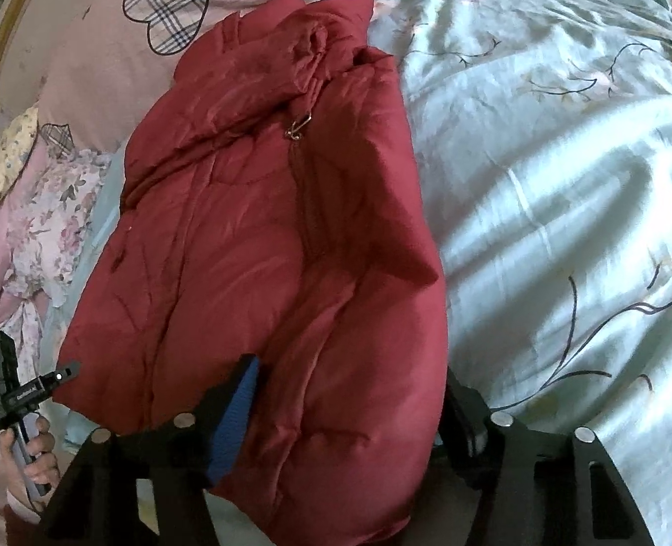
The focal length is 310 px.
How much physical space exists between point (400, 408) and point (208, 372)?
0.10m

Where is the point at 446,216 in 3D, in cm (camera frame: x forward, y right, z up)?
(14.8, 5.6, 2.9)

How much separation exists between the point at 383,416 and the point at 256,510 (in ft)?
0.17

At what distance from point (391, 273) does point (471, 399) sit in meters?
0.05

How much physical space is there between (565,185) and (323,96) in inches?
7.95

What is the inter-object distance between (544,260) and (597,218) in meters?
0.04

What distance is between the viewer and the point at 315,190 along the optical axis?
18.0 centimetres

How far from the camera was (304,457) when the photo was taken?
0.07 m

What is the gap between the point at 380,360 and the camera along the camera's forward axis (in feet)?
0.27

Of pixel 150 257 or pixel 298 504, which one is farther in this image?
pixel 150 257

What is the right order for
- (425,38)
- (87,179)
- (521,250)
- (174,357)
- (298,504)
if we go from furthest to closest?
(87,179) > (425,38) > (174,357) > (521,250) > (298,504)

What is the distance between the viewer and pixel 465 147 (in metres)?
0.17

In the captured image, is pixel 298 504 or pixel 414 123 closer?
pixel 298 504

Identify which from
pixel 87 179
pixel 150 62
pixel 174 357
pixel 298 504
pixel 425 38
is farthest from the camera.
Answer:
pixel 87 179

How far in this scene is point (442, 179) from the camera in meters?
0.16

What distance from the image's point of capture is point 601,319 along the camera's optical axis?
82mm

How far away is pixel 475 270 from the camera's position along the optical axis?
0.12 metres

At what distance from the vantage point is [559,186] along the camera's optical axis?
119 mm

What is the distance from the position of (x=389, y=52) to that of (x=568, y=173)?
0.25m

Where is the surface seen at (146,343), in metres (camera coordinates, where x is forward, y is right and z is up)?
(0.230, -0.167, -0.062)

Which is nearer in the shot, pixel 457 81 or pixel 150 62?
pixel 457 81

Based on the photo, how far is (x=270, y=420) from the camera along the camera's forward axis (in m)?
0.09

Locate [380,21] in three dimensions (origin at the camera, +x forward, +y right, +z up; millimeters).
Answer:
(313, 60, 343)
